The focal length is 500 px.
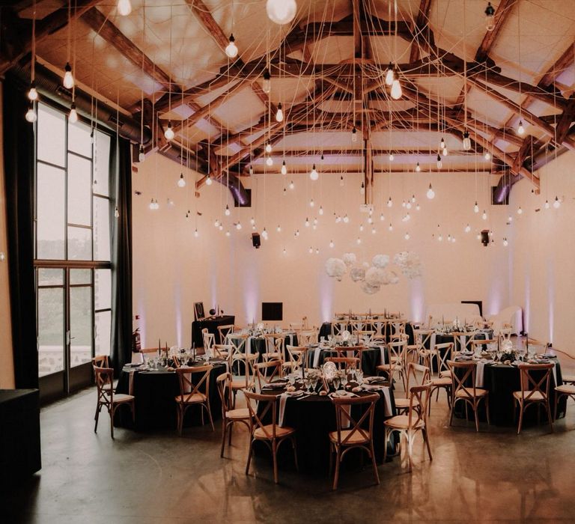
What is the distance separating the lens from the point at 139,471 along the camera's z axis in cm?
526

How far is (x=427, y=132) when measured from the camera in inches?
578

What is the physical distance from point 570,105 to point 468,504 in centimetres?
861

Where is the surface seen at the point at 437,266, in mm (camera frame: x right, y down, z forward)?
(4855, 157, 16141)

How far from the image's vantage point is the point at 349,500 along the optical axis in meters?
4.53

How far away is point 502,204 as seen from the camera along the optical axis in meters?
16.1

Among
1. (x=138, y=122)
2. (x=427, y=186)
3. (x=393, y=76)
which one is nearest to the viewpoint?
(x=393, y=76)

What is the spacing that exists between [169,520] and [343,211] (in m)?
13.2

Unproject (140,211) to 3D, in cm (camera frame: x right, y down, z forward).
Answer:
(-329, -113, 1117)

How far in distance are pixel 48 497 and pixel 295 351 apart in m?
4.78

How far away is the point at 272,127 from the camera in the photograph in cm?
1339

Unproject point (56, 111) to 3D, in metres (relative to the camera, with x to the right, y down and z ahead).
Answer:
(-3.92, -2.55, 8.48)

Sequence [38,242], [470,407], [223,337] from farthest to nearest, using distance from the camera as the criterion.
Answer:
[223,337] > [38,242] > [470,407]

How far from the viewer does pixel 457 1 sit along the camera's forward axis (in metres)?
8.11

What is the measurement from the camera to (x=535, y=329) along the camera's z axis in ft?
46.2

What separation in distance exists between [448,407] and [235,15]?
728 centimetres

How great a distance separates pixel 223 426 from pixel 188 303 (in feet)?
26.2

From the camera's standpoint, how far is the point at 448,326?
38.1ft

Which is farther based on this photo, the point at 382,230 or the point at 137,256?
the point at 382,230

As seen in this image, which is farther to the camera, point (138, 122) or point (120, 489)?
point (138, 122)

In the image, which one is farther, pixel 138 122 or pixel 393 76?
pixel 138 122

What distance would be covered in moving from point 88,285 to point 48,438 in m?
3.88

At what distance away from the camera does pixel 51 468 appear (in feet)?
17.7
